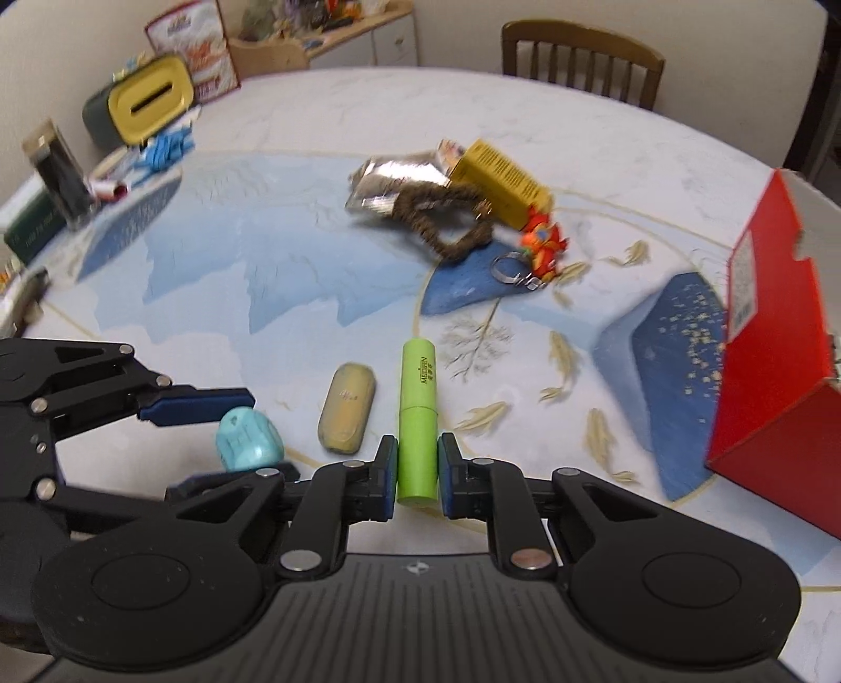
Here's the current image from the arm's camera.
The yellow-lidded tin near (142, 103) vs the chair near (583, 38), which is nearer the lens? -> The yellow-lidded tin is in front.
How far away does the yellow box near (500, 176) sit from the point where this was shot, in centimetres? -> About 26.3 centimetres from the camera.
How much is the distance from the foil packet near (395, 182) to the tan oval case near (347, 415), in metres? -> Looks like 0.179 metres.
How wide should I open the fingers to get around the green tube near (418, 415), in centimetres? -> 1.5 centimetres wide.
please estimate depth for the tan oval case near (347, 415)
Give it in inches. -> It's about 8.1 inches away.
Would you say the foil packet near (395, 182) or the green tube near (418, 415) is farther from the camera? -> The foil packet is the farther one.
